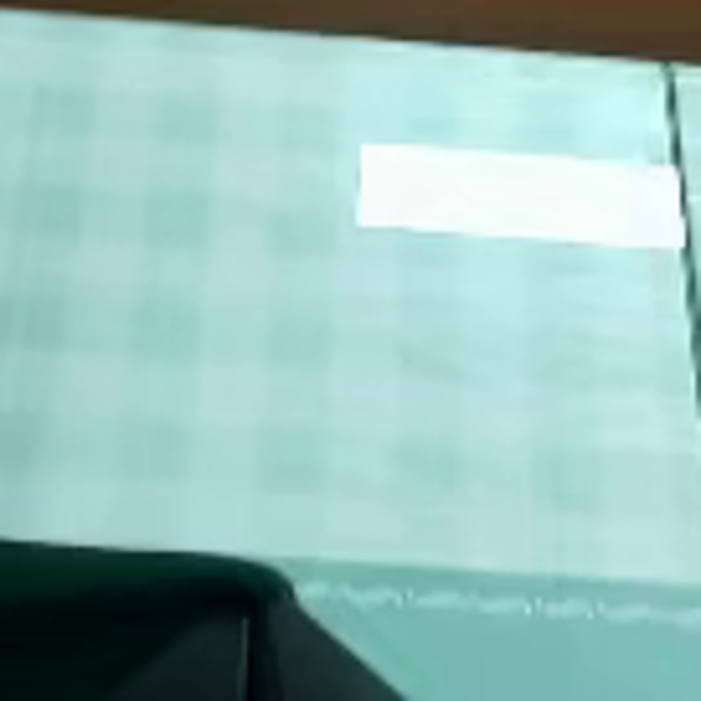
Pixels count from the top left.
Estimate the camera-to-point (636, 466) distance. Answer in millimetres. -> about 703 millimeters
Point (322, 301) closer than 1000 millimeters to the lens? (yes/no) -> yes
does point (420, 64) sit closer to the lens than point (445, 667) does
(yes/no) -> no
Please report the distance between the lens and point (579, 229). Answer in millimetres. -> about 786 millimeters
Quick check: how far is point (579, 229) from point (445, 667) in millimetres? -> about 308 millimeters
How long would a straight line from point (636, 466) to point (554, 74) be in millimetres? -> about 297 millimeters
